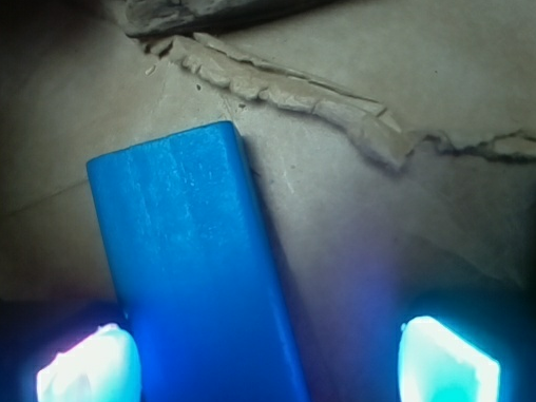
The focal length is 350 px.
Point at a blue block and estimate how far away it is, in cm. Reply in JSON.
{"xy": [194, 270], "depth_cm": 7.1}
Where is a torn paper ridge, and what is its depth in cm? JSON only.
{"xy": [355, 121], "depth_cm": 8.1}
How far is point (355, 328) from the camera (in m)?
0.08
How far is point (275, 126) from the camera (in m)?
0.08
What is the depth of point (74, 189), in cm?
8.5
